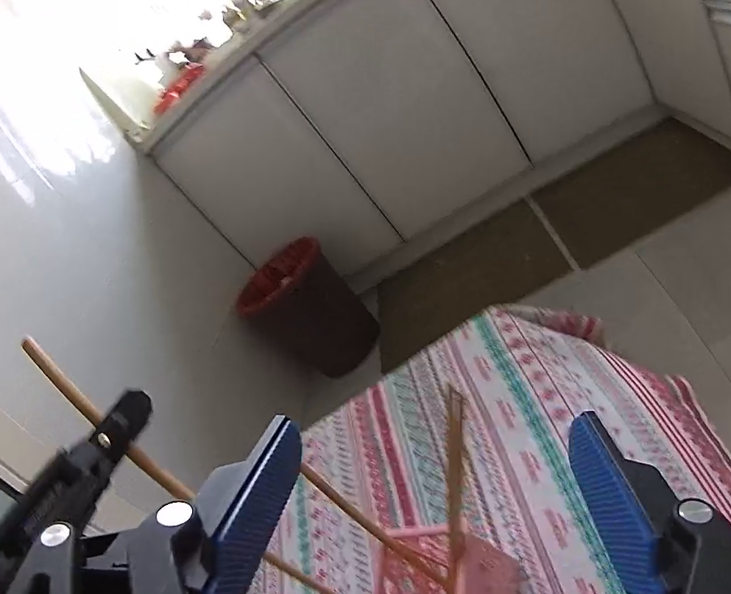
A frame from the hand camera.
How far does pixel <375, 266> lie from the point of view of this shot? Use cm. 128
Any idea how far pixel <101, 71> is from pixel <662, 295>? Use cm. 145
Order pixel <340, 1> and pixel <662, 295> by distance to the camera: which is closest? pixel <662, 295>
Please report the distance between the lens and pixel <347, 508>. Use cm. 31
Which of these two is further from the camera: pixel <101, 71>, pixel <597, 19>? pixel <101, 71>
